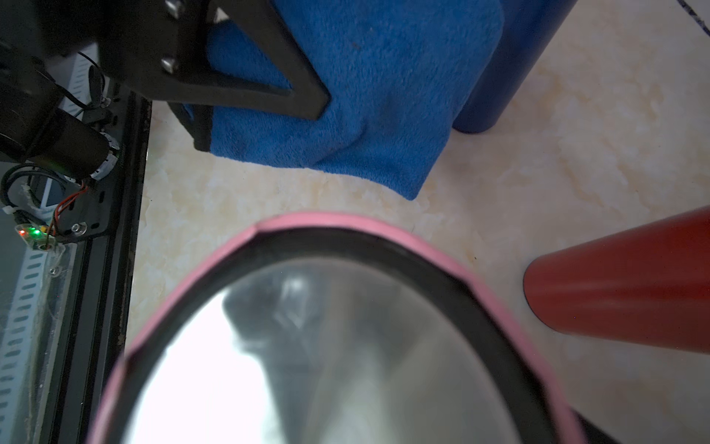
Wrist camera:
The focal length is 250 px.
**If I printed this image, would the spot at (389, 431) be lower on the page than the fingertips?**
Yes.

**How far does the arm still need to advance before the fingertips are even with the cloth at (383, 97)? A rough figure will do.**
About 7 centimeters, forward only.

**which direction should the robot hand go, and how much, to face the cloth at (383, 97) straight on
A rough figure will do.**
Go 2 centimeters right and 8 centimeters up.

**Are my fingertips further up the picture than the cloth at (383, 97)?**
No.

